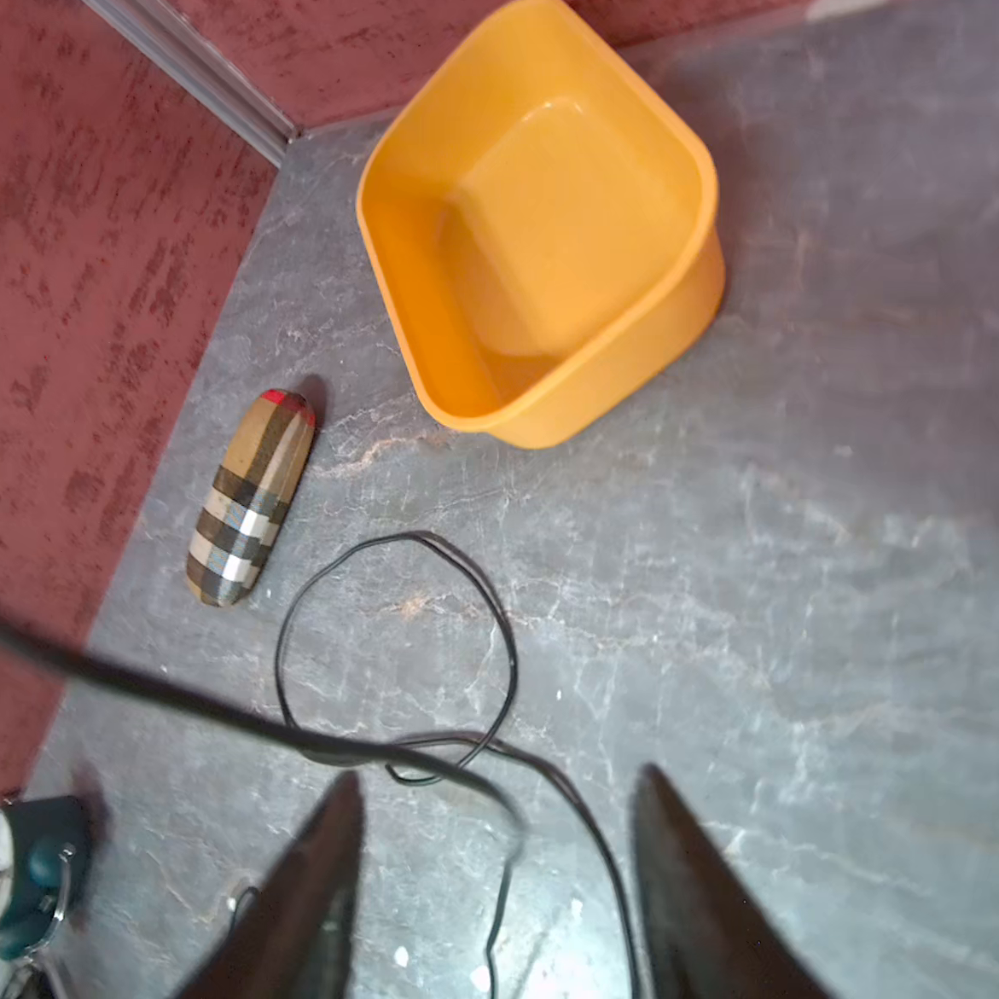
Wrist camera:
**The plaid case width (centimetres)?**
6.0

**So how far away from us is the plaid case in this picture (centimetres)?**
42.3

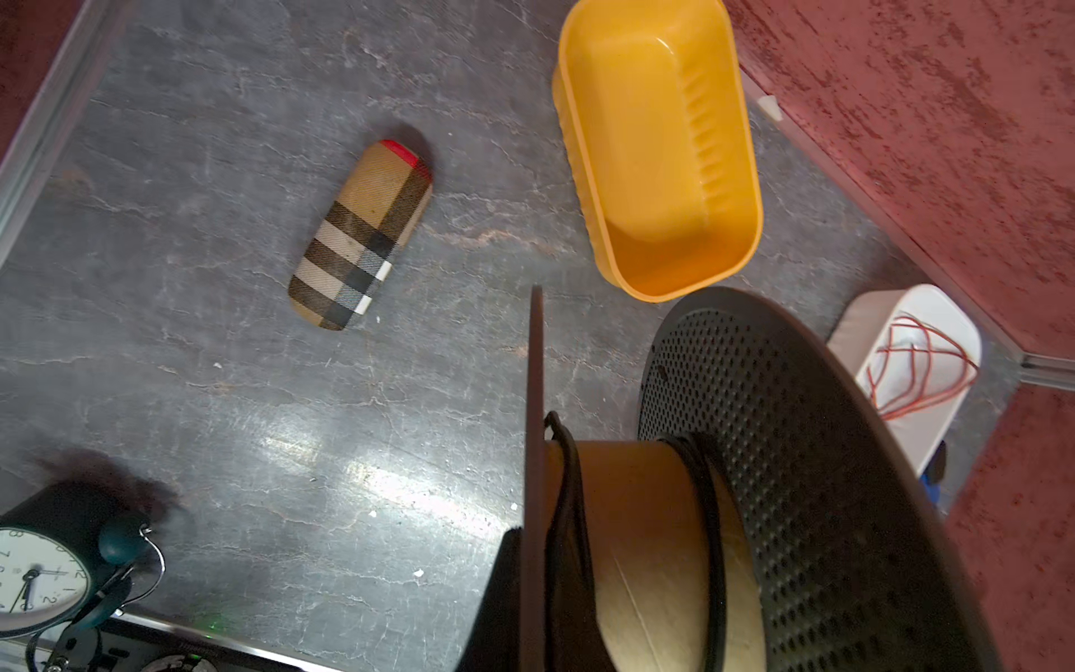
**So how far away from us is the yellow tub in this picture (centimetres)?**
38.3

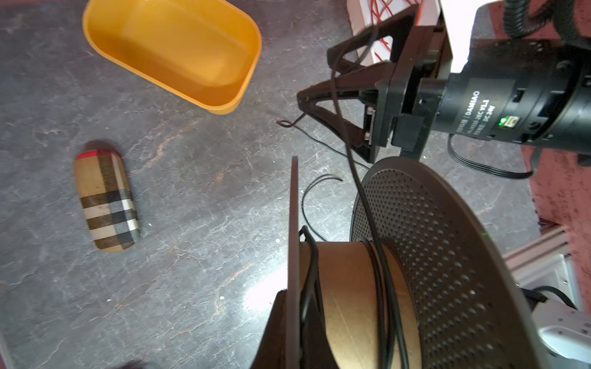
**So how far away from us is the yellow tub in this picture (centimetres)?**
38.5

